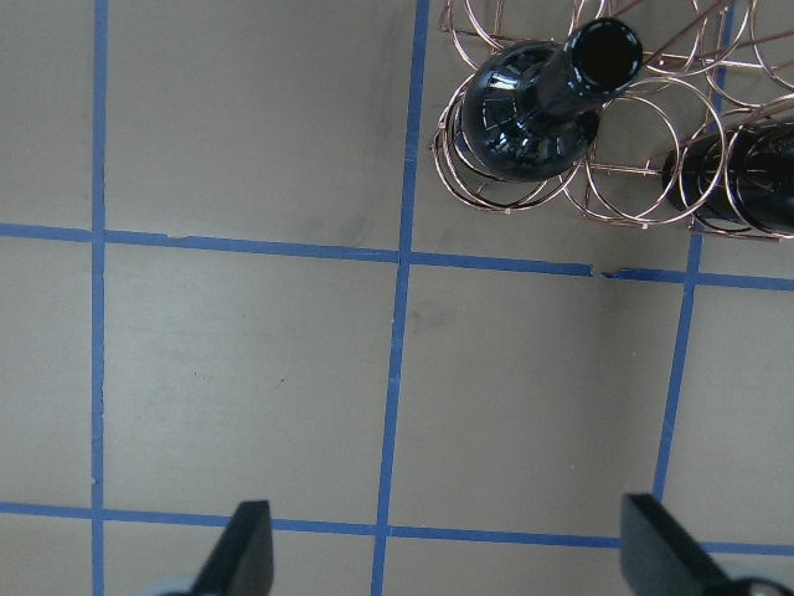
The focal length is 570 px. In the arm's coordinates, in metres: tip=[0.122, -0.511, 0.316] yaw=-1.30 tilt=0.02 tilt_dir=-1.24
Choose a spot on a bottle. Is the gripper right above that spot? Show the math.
Bottle: at (536, 98)
Spot straight below the gripper: (409, 333)
Gap right in the image: about 0.050 m
Gap up in the image: about 0.137 m
Image right, in the arm's axes = (cos(yaw), sin(yaw)) = (cos(-1.30), sin(-1.30)) = (0.267, -0.964)
Image up, in the arm's axes = (-sin(yaw), cos(yaw)) = (0.964, 0.267)
Move = gap right * image right + gap up * image up = 0.050 * (0.267, -0.964) + 0.137 * (0.964, 0.267) = (0.145, -0.012) m
New position = tip + move = (0.122, -0.511) + (0.145, -0.012) = (0.267, -0.523) m
Distance to move = sqrt(0.145^2 + (-0.012)^2) = 0.145 m
Lined up (within 0.02 m)? 0.145 >= 0.02, so no
